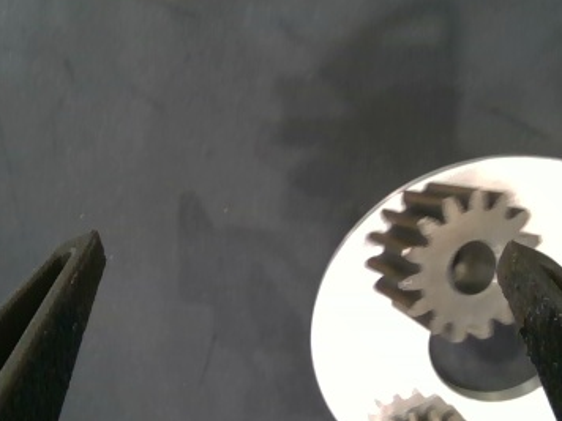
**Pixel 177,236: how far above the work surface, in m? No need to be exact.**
Around 0.00m.

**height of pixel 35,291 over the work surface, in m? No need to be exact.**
Around 0.10m.

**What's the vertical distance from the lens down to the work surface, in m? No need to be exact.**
Around 0.19m.

